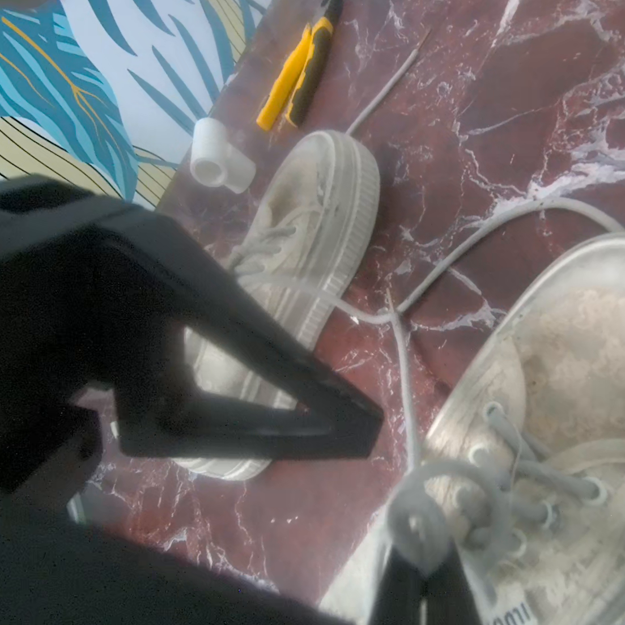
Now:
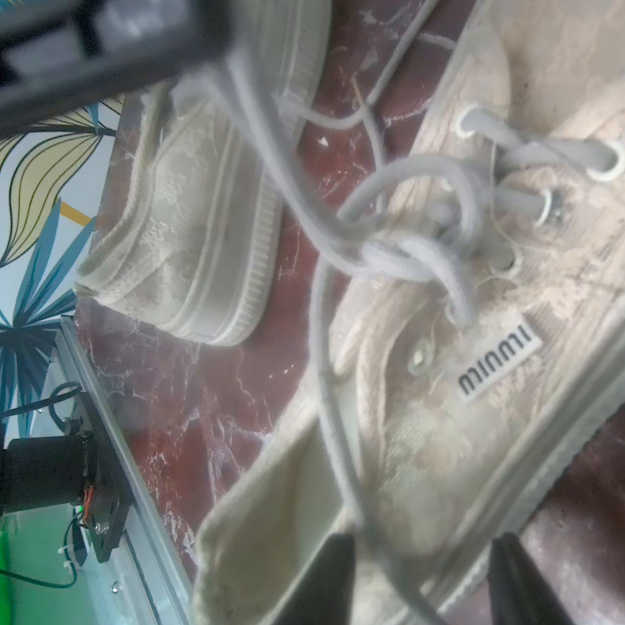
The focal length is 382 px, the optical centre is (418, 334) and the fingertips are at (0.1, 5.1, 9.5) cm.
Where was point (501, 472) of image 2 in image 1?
out of view
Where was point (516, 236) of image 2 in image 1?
[523, 528]
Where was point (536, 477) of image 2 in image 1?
out of view
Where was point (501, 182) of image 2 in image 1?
[516, 483]
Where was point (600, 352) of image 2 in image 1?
out of view
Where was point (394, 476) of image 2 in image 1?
out of view
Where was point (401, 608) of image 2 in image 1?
out of view
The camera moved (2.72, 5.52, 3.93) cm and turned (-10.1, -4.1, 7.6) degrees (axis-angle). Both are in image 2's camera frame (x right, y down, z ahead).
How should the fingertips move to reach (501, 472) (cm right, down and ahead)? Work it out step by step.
Match in image 1: out of view, so can't triangulate
Depth by eye ≈ 9.8 cm
Right of the camera ≈ 2.1 cm
Down from the camera ≈ 3.3 cm
From the fingertips = (right, down, depth) - fingertips = (2.1, 3.3, 9.8) - (0.1, 5.1, 9.5) = (2.0, -1.8, 0.3) cm
Is that point where the fingertips would close? maybe
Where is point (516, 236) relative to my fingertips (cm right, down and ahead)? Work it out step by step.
Match in image 1: (523, 528)
Lens distortion: small, but non-square pixels can throw off triangulation
Depth by eye ≈ 9.3 cm
Right of the camera ≈ 2.4 cm
Down from the camera ≈ -2.2 cm
From the fingertips = (right, down, depth) - fingertips = (2.4, -2.2, 9.3) - (0.1, 5.1, 9.5) = (2.3, -7.3, -0.2) cm
Is that point where the fingertips would close? no
